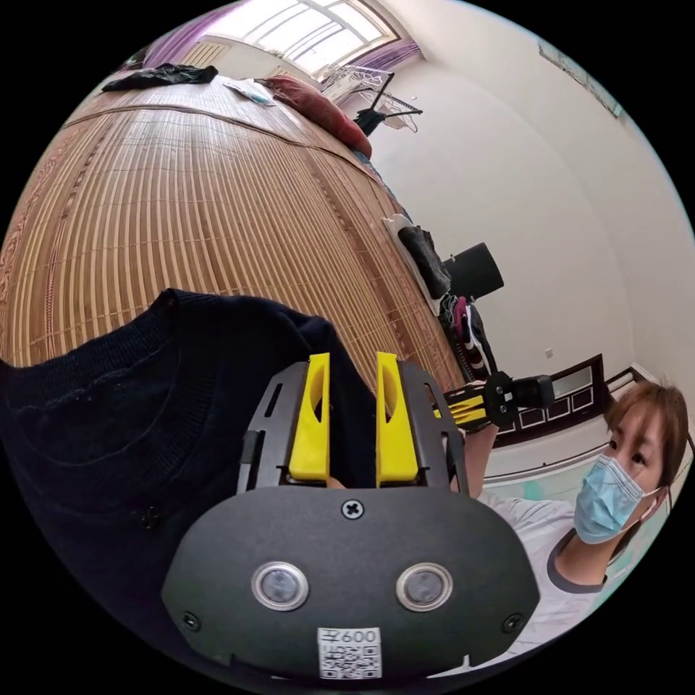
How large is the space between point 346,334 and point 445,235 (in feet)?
10.23

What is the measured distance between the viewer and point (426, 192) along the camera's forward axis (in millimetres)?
2403

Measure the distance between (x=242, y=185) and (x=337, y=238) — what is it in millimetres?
246

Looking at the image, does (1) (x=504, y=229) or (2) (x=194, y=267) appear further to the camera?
(1) (x=504, y=229)

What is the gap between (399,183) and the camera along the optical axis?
253.2 centimetres

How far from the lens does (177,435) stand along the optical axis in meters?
0.13

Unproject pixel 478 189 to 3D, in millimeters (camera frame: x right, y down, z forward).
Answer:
(1835, -2302, 1968)

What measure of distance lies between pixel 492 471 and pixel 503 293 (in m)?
2.79

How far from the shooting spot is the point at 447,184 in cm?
218.3

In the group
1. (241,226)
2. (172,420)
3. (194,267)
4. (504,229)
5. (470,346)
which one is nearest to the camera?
(172,420)

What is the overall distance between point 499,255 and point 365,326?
306.7 centimetres

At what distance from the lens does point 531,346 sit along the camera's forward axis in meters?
2.36

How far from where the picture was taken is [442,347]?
2.075 ft

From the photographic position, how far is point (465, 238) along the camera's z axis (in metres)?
2.41

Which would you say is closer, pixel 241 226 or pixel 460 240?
pixel 241 226

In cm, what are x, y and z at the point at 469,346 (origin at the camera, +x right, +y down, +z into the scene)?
(51.1, -2.6, 77.8)

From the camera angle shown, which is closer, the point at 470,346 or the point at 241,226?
the point at 241,226

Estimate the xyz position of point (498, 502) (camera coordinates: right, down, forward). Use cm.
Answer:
(47.9, 48.2, 43.7)

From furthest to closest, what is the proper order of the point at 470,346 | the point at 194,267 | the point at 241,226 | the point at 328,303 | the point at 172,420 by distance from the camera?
the point at 470,346, the point at 328,303, the point at 241,226, the point at 194,267, the point at 172,420

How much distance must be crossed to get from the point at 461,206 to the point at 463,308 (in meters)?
2.50

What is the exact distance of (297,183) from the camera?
0.40 m

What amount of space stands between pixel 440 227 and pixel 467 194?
0.68m

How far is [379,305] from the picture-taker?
1.569ft
